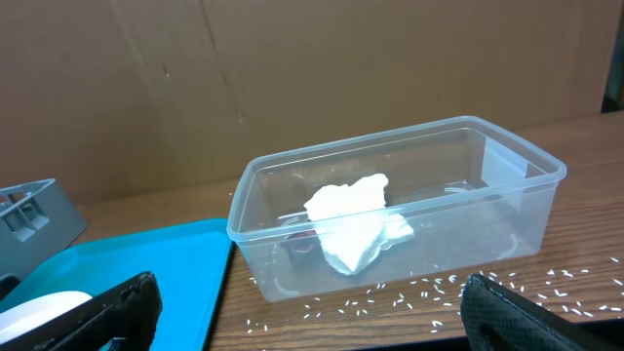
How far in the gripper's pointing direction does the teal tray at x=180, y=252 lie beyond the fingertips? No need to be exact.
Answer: The forward offset of the teal tray from the gripper's fingertips along the gripper's pointing direction is 29 centimetres.
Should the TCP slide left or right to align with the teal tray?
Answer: To bring the tool in line with the teal tray, nudge it left.
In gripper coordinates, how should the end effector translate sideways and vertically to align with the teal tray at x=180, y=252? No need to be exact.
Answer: To line the gripper up with the teal tray at x=180, y=252 in its own frame, it should move 19 centimetres to the left and 22 centimetres down.
